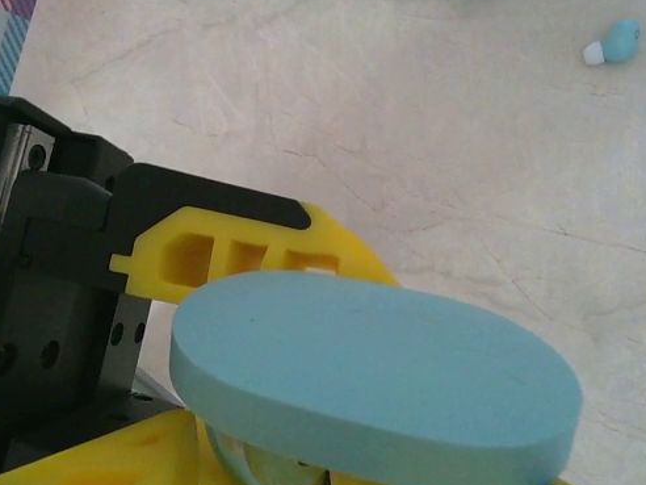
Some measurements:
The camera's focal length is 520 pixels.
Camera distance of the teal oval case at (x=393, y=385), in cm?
6.9 cm.
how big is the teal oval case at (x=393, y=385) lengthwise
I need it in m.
0.054 m.
